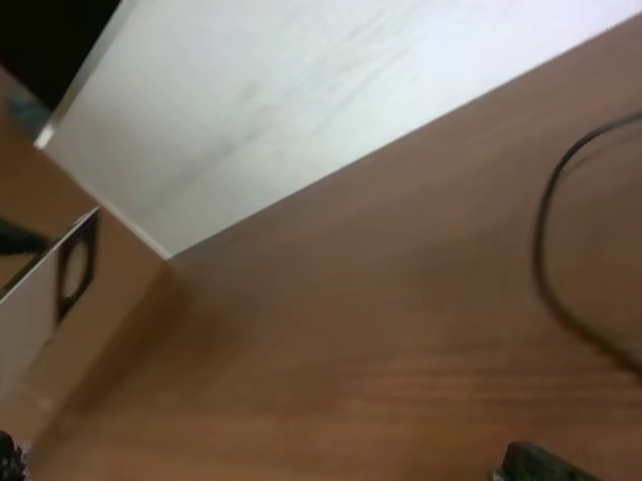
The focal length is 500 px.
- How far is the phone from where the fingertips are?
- Close to 0.248 meters.
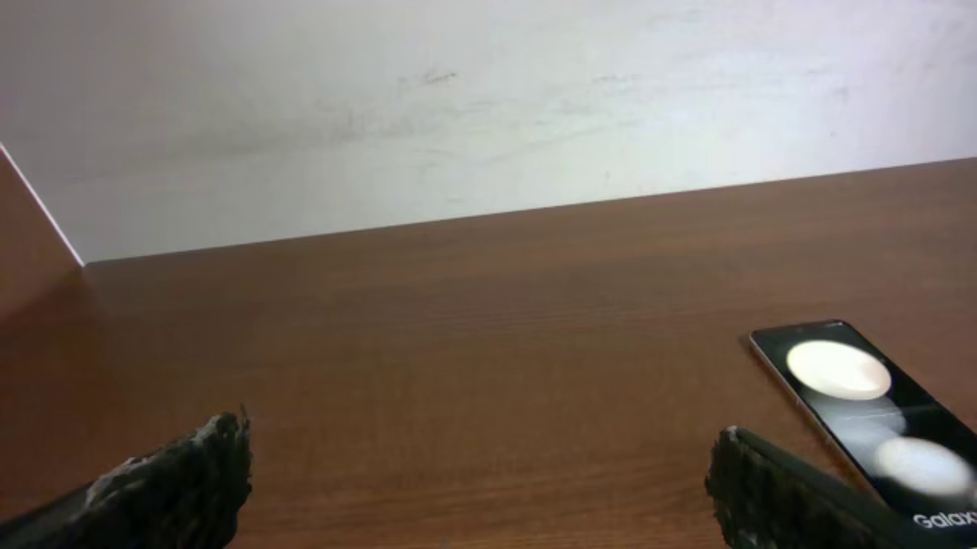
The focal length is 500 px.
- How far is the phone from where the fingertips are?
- Close to 0.302 meters.
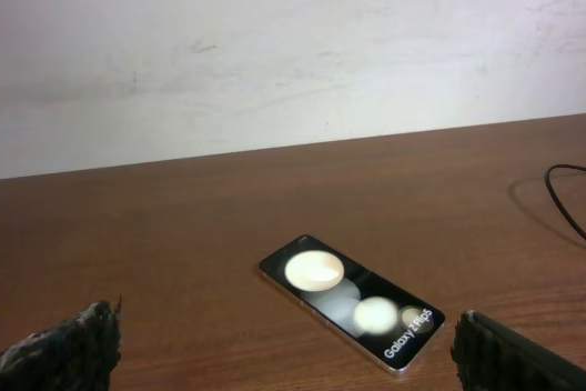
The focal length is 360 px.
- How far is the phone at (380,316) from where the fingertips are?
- Close to 0.224 meters.
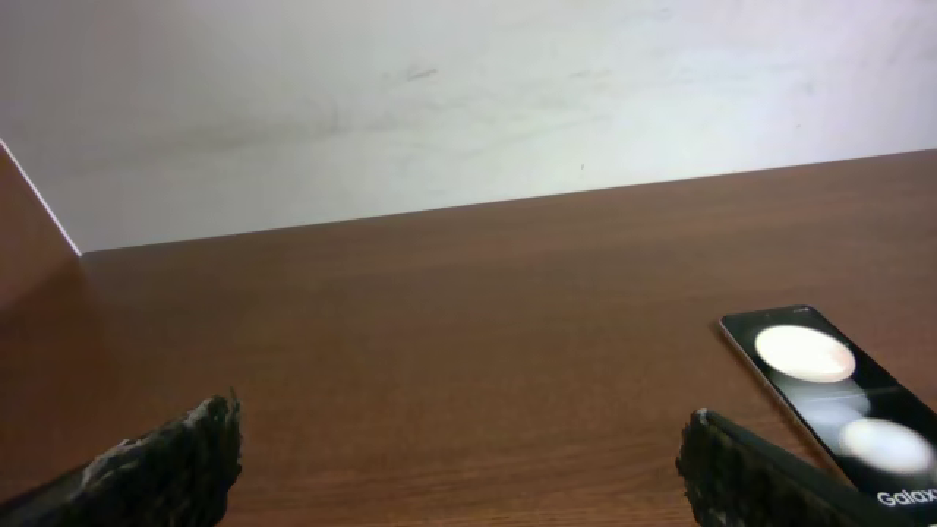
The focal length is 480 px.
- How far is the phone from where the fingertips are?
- Close to 0.302 meters.
